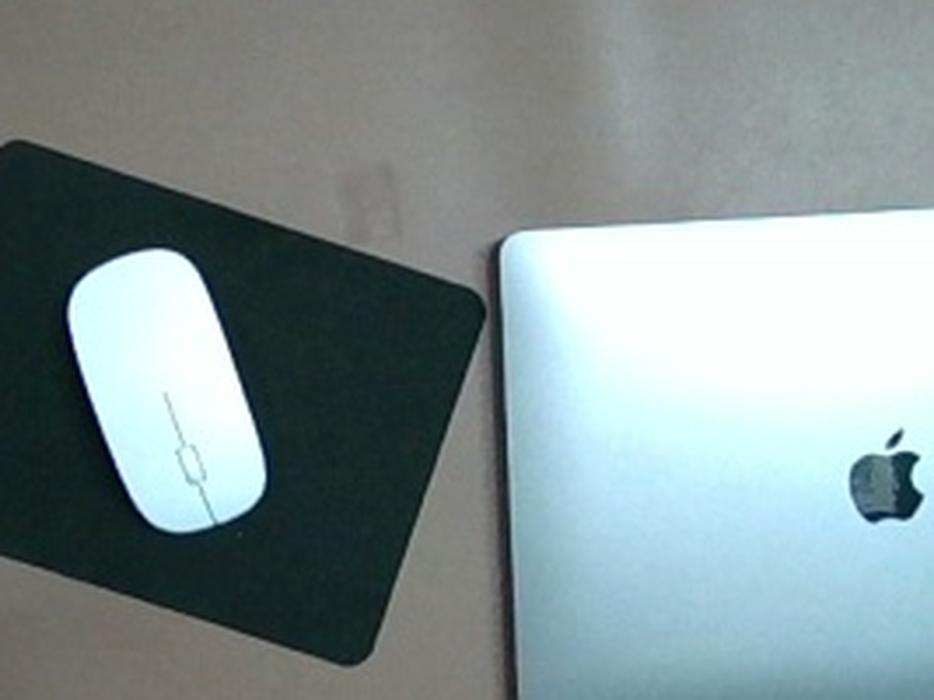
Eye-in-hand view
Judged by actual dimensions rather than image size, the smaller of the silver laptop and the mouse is the mouse.
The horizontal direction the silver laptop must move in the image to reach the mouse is left.
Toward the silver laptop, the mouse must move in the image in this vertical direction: down.
